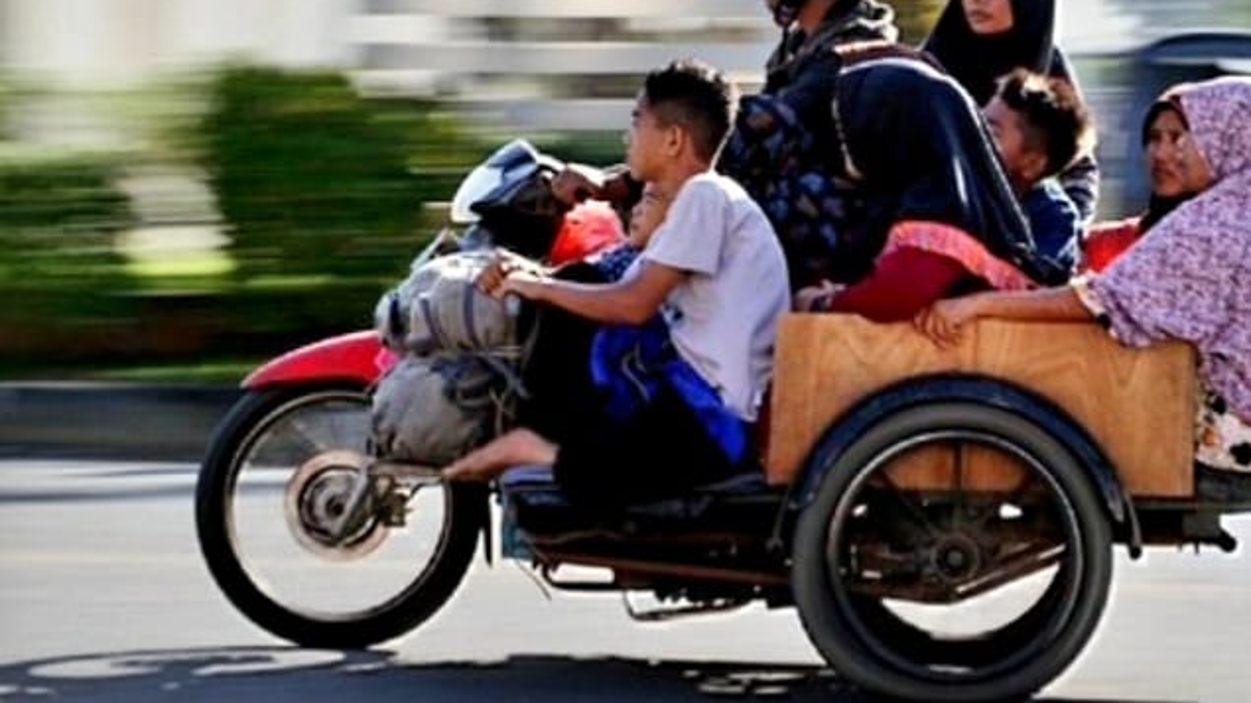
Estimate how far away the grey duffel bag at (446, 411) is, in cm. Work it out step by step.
Edge pixels: (370, 411), (502, 411)
Real size ≈ 27.5 cm
Size in pixels = 502 − 370 = 132 px
Focal length ≈ 7270 px
Distance from the camera = focal length × real size / size in pixels = 7270 × 27.5 / 132 = 1514.6 cm
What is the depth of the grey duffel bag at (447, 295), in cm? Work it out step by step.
Edge pixels: (377, 303), (521, 303)
Real size ≈ 29.7 cm
Size in pixels = 521 − 377 = 144 px
Distance from the camera = focal length × real size / size in pixels = 7270 × 29.7 / 144 = 1499.4 cm
